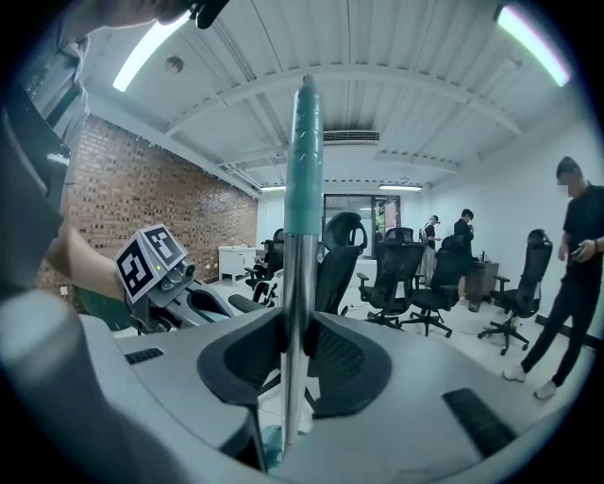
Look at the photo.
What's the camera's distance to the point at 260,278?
1.64 meters.
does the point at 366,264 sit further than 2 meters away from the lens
Yes.
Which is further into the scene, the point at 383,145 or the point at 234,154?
The point at 234,154.
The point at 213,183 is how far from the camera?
2.68 meters.
